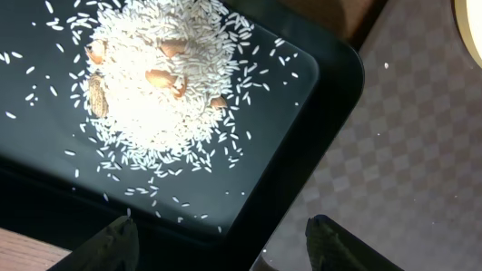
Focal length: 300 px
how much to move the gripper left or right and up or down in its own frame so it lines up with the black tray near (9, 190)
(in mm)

140 to the left; 51 down

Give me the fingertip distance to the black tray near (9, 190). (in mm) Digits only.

171

